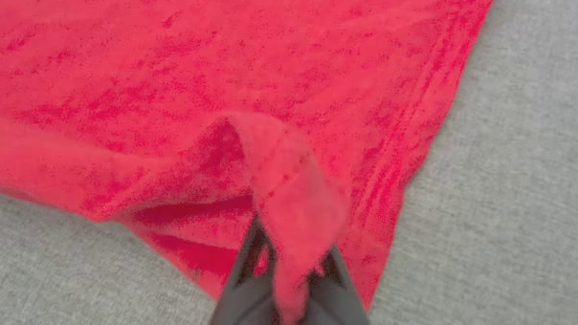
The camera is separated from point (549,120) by 20.2 cm.
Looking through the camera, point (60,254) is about 17.1 cm away.
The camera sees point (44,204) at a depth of 17.7 cm.
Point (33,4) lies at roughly 22.2 cm from the camera.
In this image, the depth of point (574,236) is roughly 17.8 cm.
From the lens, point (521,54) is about 21.8 cm away.
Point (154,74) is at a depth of 20.3 cm.
